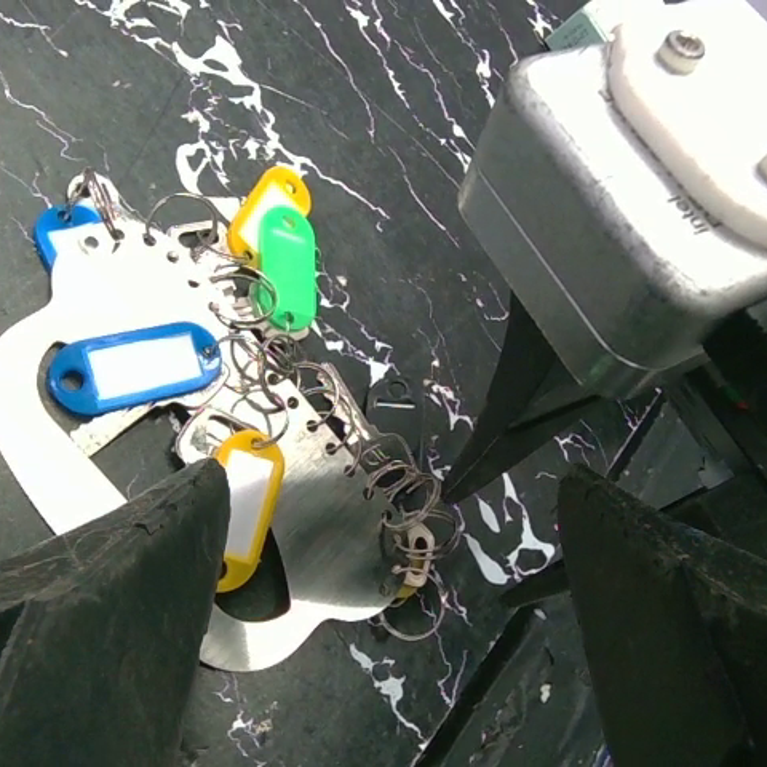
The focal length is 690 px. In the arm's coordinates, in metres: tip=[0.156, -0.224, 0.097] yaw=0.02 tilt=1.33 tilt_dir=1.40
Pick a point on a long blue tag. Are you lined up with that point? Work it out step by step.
Long blue tag: pixel (133, 368)
Going straight down, the gripper lands at: (239, 527)
Offset right in the picture ≈ -0.038 m
Offset up in the picture ≈ 0.041 m
Picture right, in the arm's axes = (cos(yaw), sin(yaw)) = (cos(0.02), sin(0.02)) = (1.000, 0.020)
Picture up, in the arm's axes = (-sin(yaw), cos(yaw)) = (-0.020, 1.000)
Move = offset right * picture right + offset up * picture up = -0.038 * (1.000, 0.020) + 0.041 * (-0.020, 1.000) = (-0.039, 0.040) m
Goal = tip + move = (0.156, -0.224) + (-0.039, 0.040) = (0.117, -0.184) m
Distance to move = sqrt((-0.039)^2 + 0.040^2) = 0.056 m
Lined up (within 0.02 m)? 0.056 >= 0.02, so no
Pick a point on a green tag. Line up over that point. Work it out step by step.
Green tag: pixel (288, 269)
Going straight down, the gripper lands at: (239, 527)
Offset right in the picture ≈ 0.009 m
Offset up in the picture ≈ 0.092 m
Picture right, in the arm's axes = (cos(yaw), sin(yaw)) = (cos(0.02), sin(0.02)) = (1.000, 0.020)
Picture up, in the arm's axes = (-sin(yaw), cos(yaw)) = (-0.020, 1.000)
Move = offset right * picture right + offset up * picture up = 0.009 * (1.000, 0.020) + 0.092 * (-0.020, 1.000) = (0.007, 0.092) m
Goal = tip + move = (0.156, -0.224) + (0.007, 0.092) = (0.163, -0.132) m
Distance to move = sqrt(0.007^2 + 0.092^2) = 0.092 m
Lined up before moving (within 0.02 m)? 0.092 >= 0.02, so no
